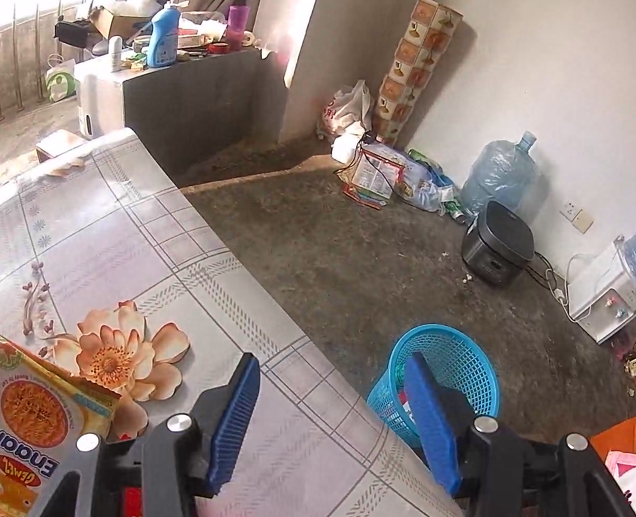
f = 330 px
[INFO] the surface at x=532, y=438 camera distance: 70 cm
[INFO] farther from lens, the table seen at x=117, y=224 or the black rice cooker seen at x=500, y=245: The black rice cooker
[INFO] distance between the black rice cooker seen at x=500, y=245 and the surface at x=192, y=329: 101 cm
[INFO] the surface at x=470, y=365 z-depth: 60 cm
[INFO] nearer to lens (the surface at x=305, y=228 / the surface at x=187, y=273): The surface at x=187, y=273
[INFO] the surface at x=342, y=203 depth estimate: 113 cm
